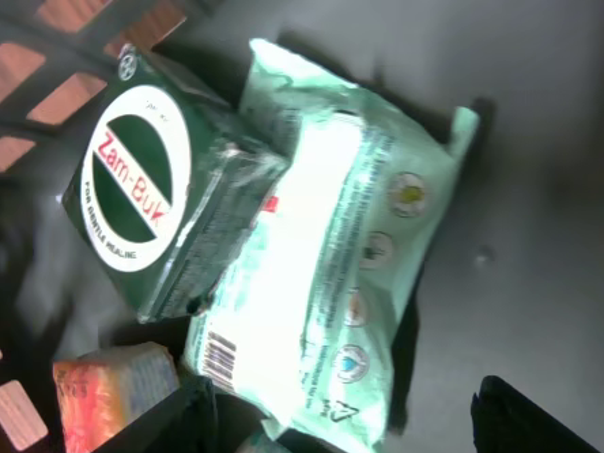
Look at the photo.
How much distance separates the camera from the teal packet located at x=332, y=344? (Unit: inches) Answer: ~5.3 in.
